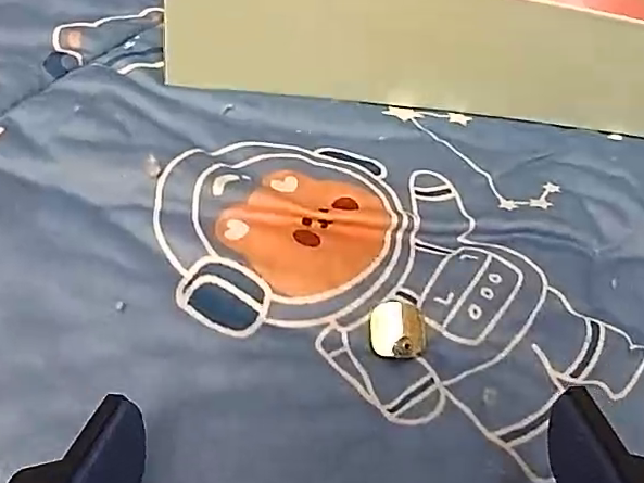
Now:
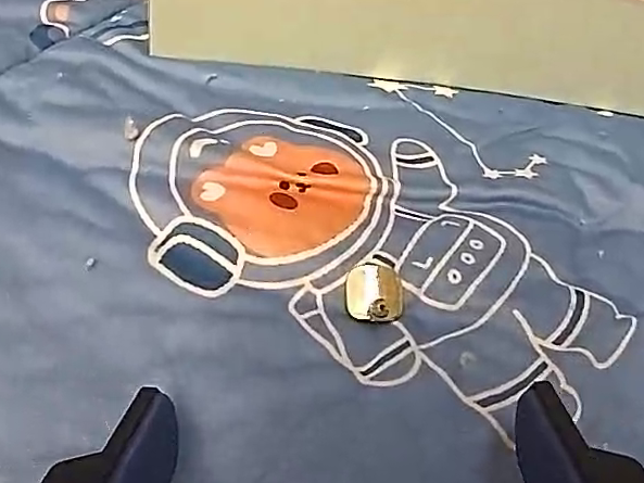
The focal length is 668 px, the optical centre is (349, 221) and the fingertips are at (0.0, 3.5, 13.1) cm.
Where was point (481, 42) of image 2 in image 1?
[494, 69]
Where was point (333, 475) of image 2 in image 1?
out of view
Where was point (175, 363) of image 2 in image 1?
[208, 404]
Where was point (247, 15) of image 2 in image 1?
[262, 45]
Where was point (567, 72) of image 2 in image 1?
[578, 96]
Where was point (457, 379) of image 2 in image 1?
[480, 414]
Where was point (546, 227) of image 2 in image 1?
[561, 257]
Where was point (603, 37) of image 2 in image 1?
[613, 62]
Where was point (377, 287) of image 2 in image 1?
[401, 324]
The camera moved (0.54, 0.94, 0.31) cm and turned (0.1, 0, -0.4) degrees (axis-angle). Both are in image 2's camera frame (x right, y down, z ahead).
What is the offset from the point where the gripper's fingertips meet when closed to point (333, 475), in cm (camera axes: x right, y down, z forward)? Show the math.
Match in image 1: out of view, so can't triangulate
Estimated depth ~ 11.8 cm
Right of the camera ~ -0.3 cm
Down from the camera ~ 4.7 cm
Offset = (right, down, depth) - fingertips = (-0.3, 4.7, 11.8) - (0.0, 3.5, 13.1) = (-0.3, 1.2, -1.3) cm
Between the fingers? yes
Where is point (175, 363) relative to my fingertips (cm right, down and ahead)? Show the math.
Match in image 1: (208, 404)
Lens distortion: small
Without the rotation = (208, 404) rotated by (-0.1, 0, 0.4) degrees = (207, 404)
Disparity in y = 404 - 363 = 41 px
Pixels from centre = 404 - 221 = 183 px
Depth = (focal length * move down - pixels from centre * move ahead) / disparity = (668 * 0.94 - 183 * 0.31) / 41 = (627.92 - 56.73) / 41 = 571.19 / 41 = 13.9 cm
Right of the camera ~ -3.8 cm
Down from the camera ~ 3.1 cm
Offset = (right, down, depth) - fingertips = (-3.8, 3.1, 13.9) - (0.0, 3.5, 13.1) = (-3.8, -0.4, 0.8) cm
Between the fingers? maybe
